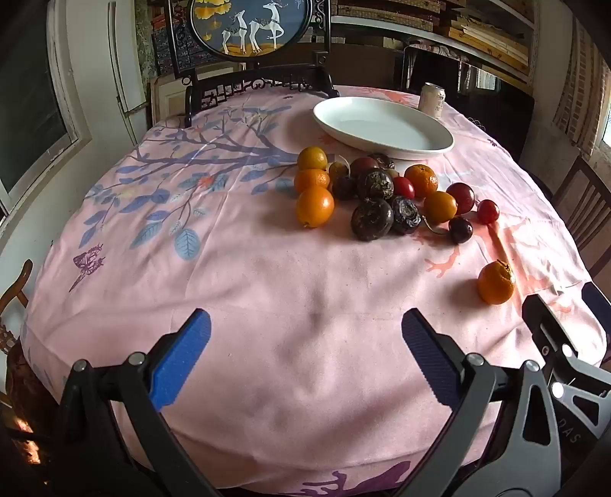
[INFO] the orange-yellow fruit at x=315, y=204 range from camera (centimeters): 21.3
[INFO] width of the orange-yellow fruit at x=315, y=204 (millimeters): 35
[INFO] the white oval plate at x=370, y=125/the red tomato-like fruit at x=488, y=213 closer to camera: red tomato-like fruit
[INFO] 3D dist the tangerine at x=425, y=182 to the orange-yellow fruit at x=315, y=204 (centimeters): 13.8
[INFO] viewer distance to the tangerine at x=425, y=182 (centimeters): 24.2
